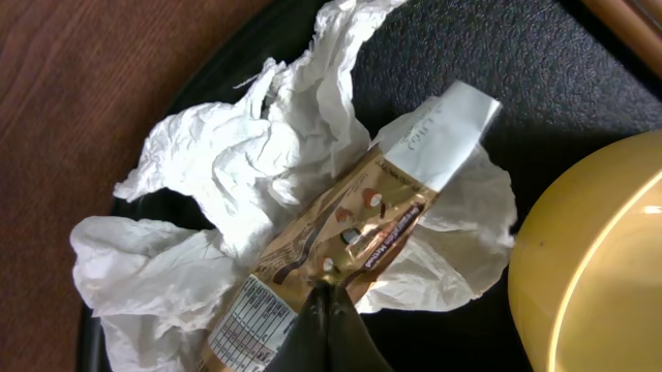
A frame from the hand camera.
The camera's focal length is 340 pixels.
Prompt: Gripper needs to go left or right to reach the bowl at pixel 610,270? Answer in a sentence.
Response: In this image, the bowl at pixel 610,270 sits on the gripper's right.

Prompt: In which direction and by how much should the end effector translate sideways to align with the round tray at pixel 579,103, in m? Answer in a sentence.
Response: The arm's lateral step to align the jaws with the round tray at pixel 579,103 is 0.087 meters right.

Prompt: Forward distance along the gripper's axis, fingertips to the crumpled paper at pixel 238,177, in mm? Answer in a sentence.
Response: The approach depth from the fingertips to the crumpled paper at pixel 238,177 is about 18 millimeters.

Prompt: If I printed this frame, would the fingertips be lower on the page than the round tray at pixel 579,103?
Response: Yep.

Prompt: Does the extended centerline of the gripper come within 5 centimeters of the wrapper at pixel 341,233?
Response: Yep

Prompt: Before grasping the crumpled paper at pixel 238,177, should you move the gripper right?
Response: Nope

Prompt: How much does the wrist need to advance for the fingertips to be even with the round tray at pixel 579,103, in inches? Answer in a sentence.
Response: The forward distance from the fingertips along the tool axis to the round tray at pixel 579,103 is 1.8 inches.

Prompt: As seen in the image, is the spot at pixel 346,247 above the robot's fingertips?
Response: Yep.

